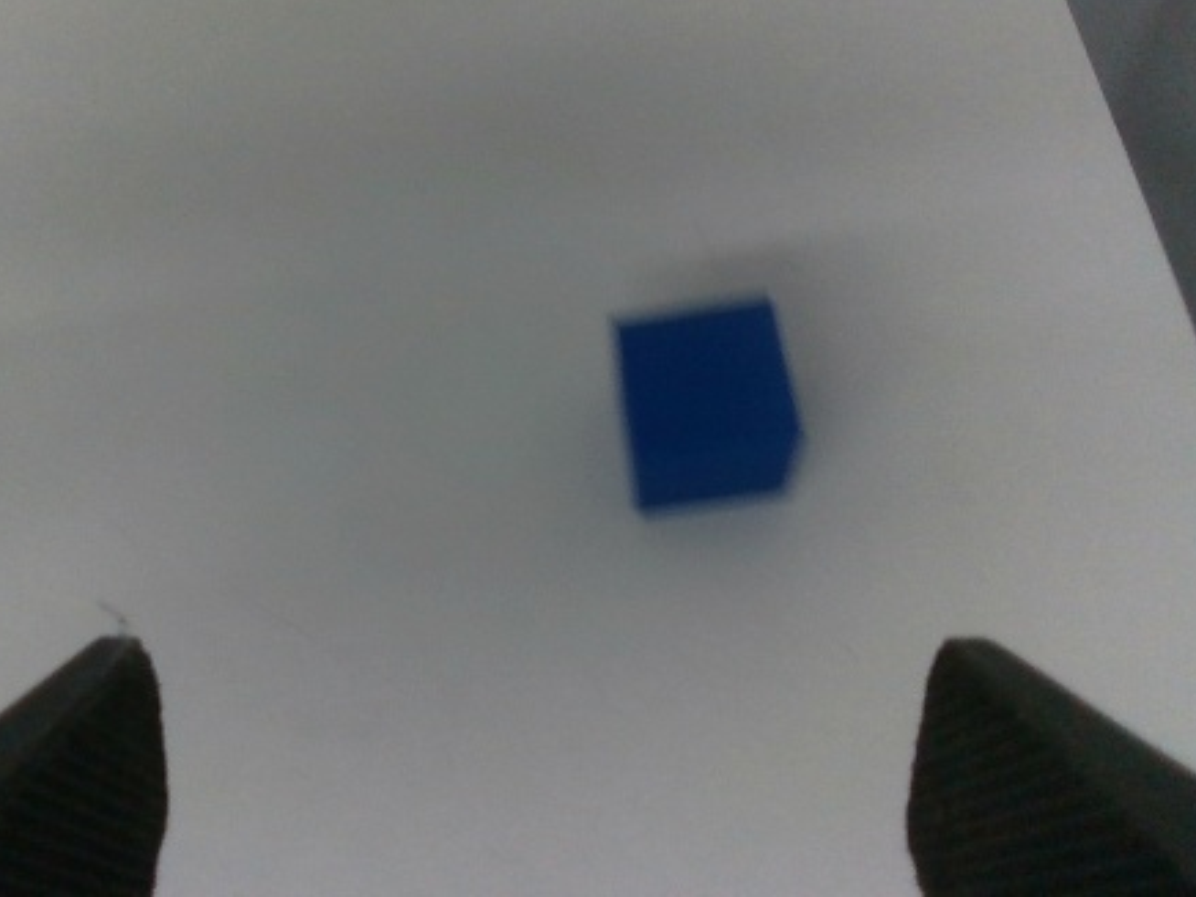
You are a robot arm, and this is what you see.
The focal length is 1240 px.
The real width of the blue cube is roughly five centimetres.
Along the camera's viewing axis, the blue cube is thirty-six centimetres out.
